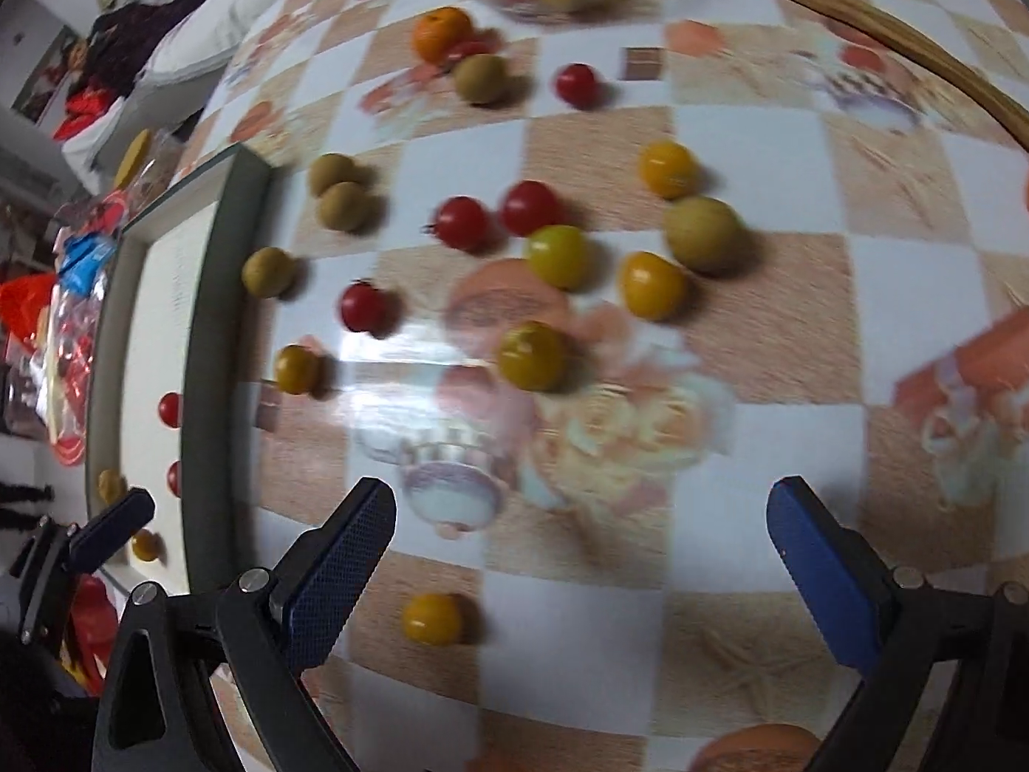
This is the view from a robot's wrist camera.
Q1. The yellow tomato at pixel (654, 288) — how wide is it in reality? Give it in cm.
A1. 2.3

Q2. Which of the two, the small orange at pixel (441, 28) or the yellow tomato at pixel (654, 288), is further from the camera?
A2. small orange

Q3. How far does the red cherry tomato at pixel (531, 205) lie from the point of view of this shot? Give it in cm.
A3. 15.5

